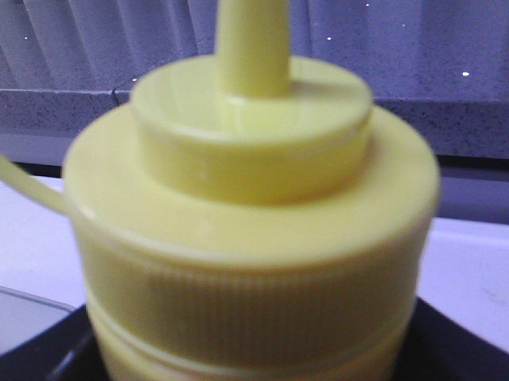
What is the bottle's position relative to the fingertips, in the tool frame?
left 0.3 cm, up 4.3 cm, back 3.6 cm

